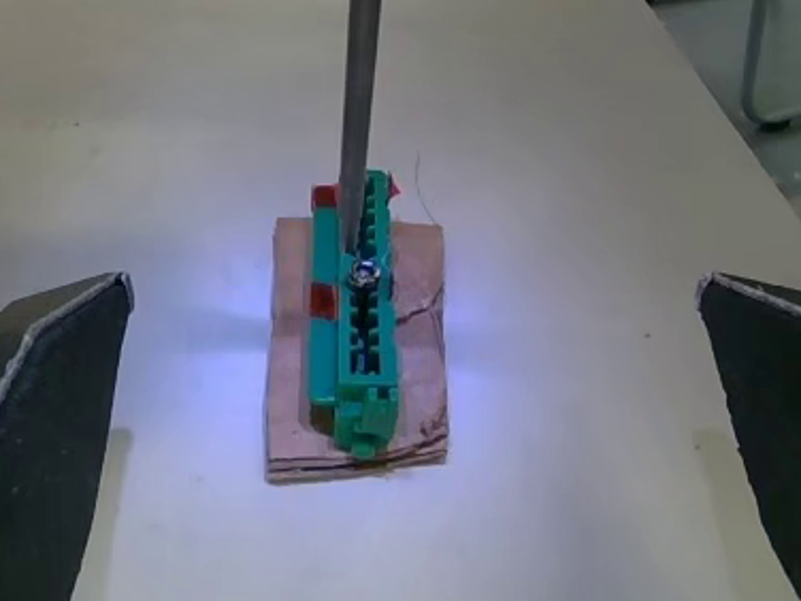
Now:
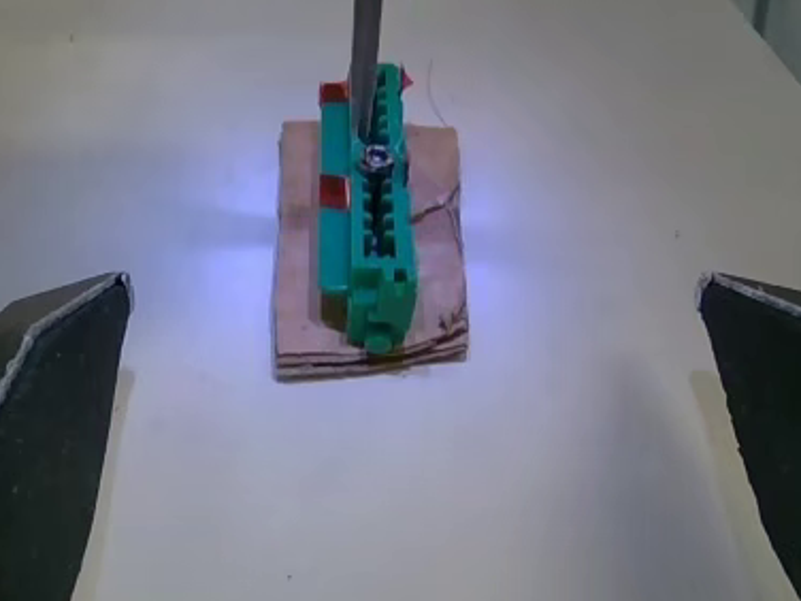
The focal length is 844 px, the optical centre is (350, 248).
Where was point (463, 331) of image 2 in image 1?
[443, 436]
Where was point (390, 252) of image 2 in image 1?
[375, 368]
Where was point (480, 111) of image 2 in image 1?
[464, 208]
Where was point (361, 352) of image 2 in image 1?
[347, 457]
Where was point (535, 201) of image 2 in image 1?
[514, 302]
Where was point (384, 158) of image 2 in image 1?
[371, 273]
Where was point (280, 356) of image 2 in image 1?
[271, 461]
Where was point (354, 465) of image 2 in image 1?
[338, 570]
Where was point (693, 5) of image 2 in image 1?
[670, 96]
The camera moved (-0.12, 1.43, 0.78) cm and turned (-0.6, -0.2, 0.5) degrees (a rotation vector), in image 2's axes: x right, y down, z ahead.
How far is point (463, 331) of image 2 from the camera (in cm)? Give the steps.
In image 1: (443, 436)
Lens distortion: small
Corrected for the turn = (443, 436) rotated by (0.6, 0.2, -0.5) degrees = (447, 426)
Parallax in y = 426 − 331 = 95 px
Pixels from centre = 426 − 248 = 178 px
Depth = (focal length × move down − pixels from centre × move ahead) / parallax = (844 × 1.43 − 178 × 0.78) / 95 = (1206.92 − 138.84) / 95 = 1068.08 / 95 = 11.2 cm
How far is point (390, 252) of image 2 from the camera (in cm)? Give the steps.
In image 1: (375, 368)
Lens distortion: small
Corrected for the turn = (375, 368) rotated by (0.6, 0.2, -0.5) degrees = (379, 359)
Parallax in y = 359 − 252 = 107 px
Pixels from centre = 359 − 248 = 111 px
Depth = (focal length × move down − pixels from centre × move ahead) / parallax = (844 × 1.43 − 111 × 0.78) / 107 = (1206.92 − 86.58) / 107 = 1120.34 / 107 = 10.5 cm
